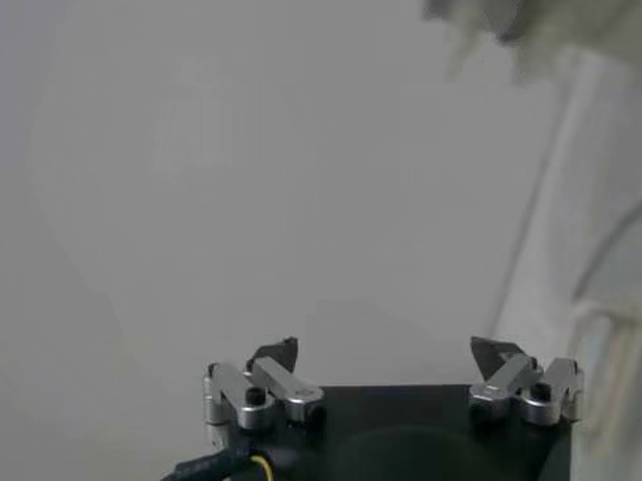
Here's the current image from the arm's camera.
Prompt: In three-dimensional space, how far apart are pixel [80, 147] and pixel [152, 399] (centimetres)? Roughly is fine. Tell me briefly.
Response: About 43 centimeters apart.

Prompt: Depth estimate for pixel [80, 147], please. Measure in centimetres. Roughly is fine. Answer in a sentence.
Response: Its depth is about 70 centimeters.

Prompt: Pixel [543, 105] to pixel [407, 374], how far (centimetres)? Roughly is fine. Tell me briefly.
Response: Just about 45 centimeters.

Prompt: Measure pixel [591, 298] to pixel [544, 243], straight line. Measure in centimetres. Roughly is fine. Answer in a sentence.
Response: My estimate is 16 centimeters.

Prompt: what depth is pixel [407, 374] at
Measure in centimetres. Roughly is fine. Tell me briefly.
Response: Roughly 67 centimeters.

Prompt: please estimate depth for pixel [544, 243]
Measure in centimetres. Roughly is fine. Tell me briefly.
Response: 52 centimeters from the camera.

